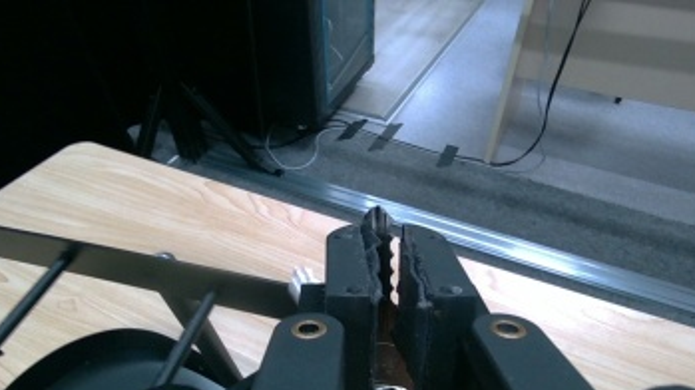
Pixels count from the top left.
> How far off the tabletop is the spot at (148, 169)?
0.0 inches
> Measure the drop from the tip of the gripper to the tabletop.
8.6 inches
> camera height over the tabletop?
12.0 inches
